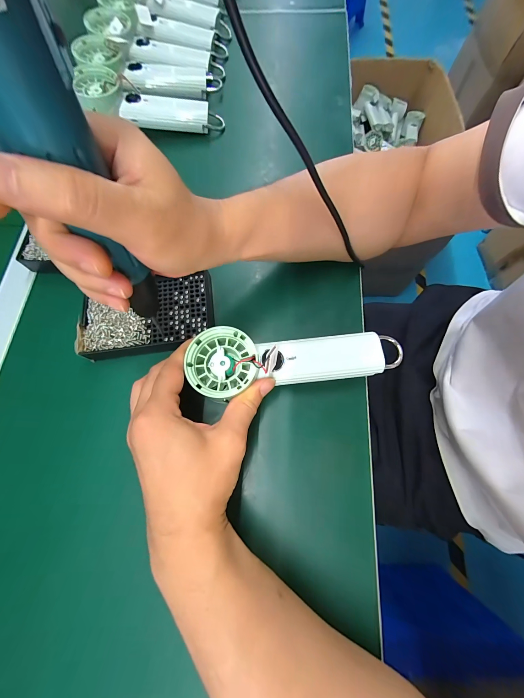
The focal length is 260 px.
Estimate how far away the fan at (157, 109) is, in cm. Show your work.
Endpoints: (74, 81), (224, 131)
Actual span ≈ 21.8 cm
Apparent span = √((224 − 74)² + (131 − 81)²) = 158 px
Distance from the camera = focal length × actual span / apparent span = 260 × 21.8 / 158 = 35.9 cm
